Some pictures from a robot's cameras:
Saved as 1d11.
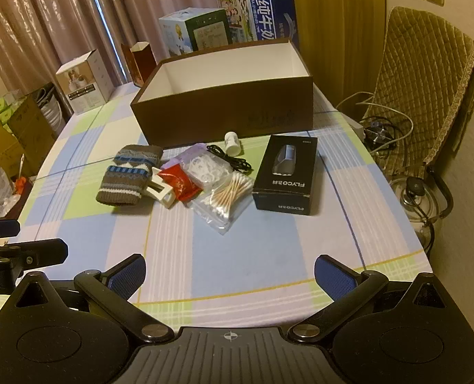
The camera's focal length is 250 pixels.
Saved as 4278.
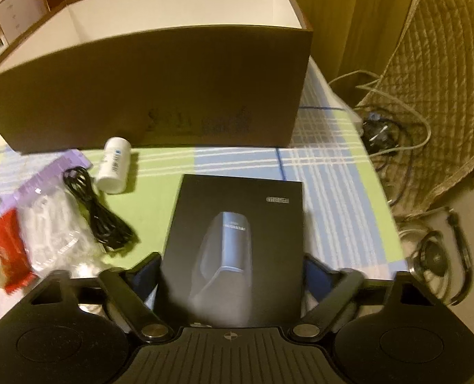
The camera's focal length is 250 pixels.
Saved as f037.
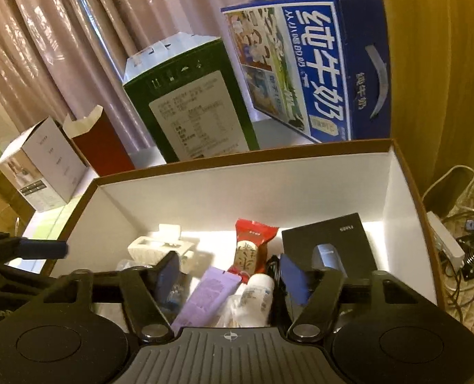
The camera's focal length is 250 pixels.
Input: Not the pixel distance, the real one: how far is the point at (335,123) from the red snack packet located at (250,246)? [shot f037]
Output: ~19.1 centimetres
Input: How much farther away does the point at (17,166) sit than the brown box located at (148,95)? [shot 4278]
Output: Approximately 5.5 centimetres.
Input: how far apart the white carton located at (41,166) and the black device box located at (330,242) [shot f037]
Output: They're about 56.4 centimetres apart.
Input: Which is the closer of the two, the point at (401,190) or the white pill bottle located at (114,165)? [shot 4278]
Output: The white pill bottle located at (114,165) is closer.
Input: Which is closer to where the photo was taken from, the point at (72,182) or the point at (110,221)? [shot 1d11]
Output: Going with the point at (110,221).
